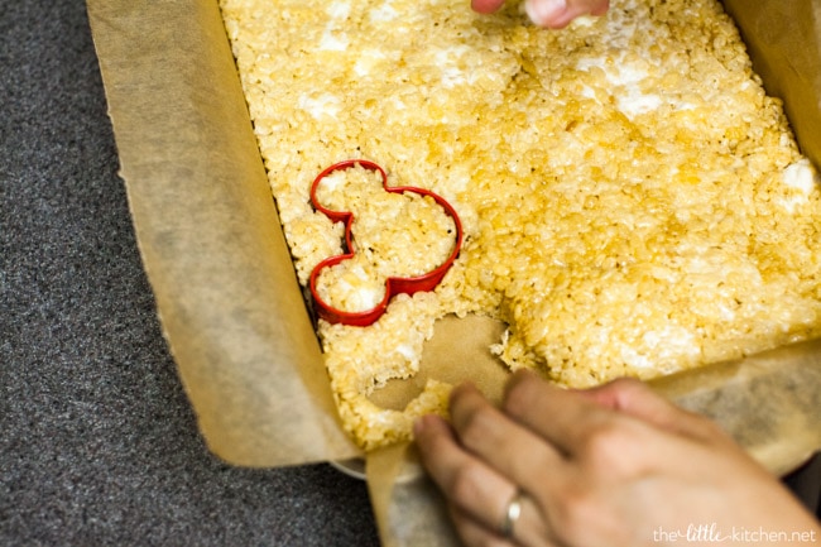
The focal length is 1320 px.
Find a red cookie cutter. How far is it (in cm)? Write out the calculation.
Position in the image: (349, 241)
Endpoints: (365, 326), (384, 171)
Apparent size = √((384 − 365)² + (326 − 171)²) = 156 px
Actual size ≈ 7.2 cm
Depth = focal length × actual size ÷ apparent size = 1320 × 7.2 ÷ 156 = 60.9 cm
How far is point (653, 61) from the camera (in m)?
0.666
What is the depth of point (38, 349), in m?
0.657
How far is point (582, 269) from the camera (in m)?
0.605
